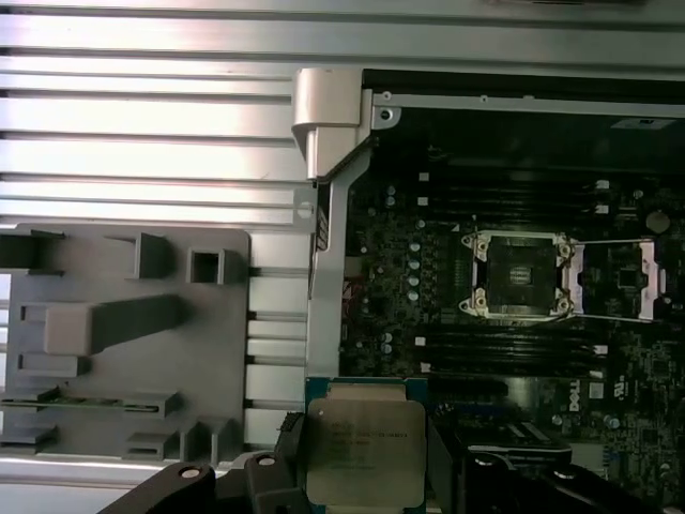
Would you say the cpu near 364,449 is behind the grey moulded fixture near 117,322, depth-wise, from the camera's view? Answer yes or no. no
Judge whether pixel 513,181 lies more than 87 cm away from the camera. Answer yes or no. no
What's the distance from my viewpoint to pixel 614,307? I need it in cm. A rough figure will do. 36 cm
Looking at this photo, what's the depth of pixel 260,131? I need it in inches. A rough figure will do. 15 in
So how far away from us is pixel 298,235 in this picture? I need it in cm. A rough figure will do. 39 cm
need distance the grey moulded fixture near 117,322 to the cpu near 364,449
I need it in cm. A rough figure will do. 20 cm
